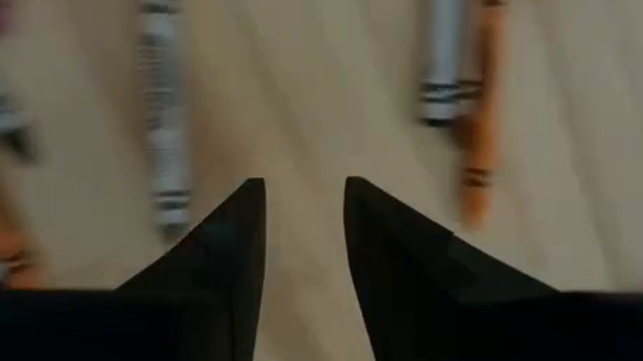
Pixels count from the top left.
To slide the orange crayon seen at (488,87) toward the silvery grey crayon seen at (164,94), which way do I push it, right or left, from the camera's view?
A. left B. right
A.
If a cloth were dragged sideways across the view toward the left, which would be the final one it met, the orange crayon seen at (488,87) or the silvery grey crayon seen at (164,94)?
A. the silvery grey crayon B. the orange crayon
A.
